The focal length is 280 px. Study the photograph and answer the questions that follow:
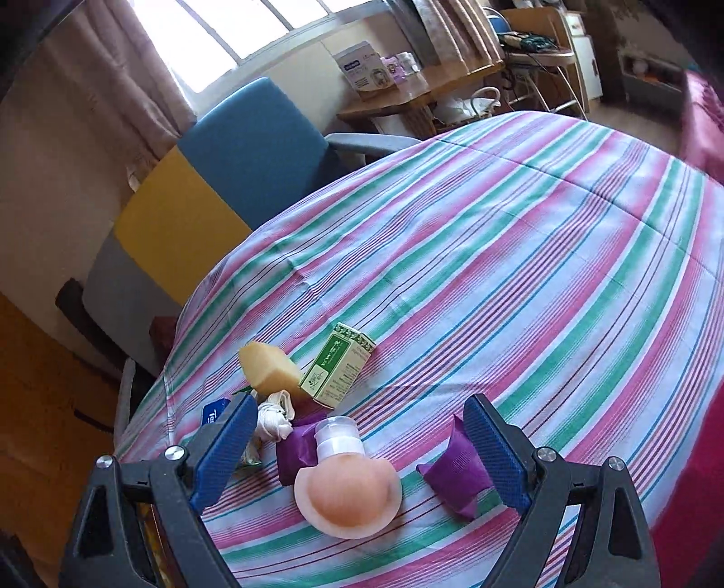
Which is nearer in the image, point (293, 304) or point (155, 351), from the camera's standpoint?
point (293, 304)

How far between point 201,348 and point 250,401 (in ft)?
1.21

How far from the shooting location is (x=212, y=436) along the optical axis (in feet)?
0.26

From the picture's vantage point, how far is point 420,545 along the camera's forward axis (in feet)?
0.46

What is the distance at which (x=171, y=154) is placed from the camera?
63.5cm

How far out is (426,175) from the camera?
367mm

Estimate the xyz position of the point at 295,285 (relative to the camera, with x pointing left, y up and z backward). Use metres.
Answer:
(0.088, 0.042, -0.371)

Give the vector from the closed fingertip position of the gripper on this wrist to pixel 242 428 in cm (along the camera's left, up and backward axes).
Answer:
(4.7, -0.7, 3.3)

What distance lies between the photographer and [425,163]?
38.5 cm

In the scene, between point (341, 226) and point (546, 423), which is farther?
point (341, 226)

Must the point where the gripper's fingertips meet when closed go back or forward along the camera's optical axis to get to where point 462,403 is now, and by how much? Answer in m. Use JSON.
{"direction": "forward", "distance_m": 0.059}

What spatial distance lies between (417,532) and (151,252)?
3.325 ft

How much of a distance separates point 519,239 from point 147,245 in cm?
100.9

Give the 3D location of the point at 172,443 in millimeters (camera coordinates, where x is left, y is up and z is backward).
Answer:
(306, -208, -345)

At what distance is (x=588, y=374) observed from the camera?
143mm

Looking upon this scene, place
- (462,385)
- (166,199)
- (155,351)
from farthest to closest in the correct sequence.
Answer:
1. (155,351)
2. (166,199)
3. (462,385)

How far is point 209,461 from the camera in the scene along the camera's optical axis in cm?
6.8

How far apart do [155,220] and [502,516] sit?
3.441ft

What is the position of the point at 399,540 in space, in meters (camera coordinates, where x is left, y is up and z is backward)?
(-0.028, -0.159, -0.149)

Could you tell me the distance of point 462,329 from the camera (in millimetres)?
221

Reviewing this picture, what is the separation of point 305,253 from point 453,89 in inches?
27.74

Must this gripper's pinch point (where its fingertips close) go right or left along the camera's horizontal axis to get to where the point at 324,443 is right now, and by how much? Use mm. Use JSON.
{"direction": "left", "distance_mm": 27}

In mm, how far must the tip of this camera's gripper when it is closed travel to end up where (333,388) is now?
109

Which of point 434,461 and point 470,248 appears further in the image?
point 470,248

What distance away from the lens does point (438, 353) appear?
221 mm

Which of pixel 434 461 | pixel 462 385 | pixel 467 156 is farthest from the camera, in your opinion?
pixel 467 156

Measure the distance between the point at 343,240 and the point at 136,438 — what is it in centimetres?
61.3
